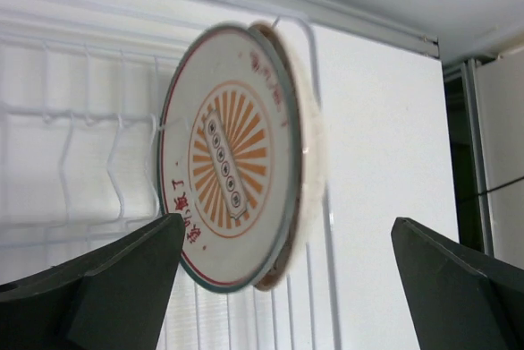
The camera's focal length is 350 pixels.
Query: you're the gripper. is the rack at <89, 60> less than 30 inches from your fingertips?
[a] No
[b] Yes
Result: b
